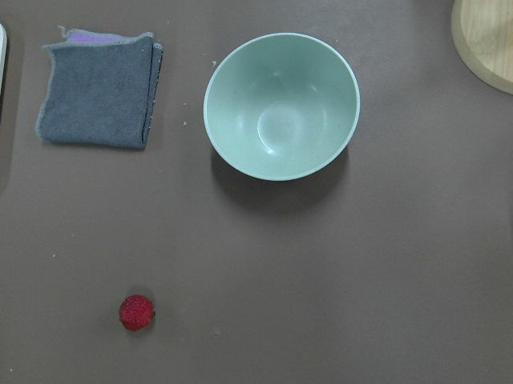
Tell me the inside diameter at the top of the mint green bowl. 13 centimeters
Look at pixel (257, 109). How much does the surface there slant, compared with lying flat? 24 deg
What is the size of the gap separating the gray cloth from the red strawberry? 15 centimeters
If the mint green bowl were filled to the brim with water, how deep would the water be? 5 centimeters
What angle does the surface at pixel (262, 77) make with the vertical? 35 deg
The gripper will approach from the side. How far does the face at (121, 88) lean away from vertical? 87 deg
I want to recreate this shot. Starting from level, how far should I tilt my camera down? 77 deg
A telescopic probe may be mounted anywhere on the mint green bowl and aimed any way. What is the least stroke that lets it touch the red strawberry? 15 centimeters
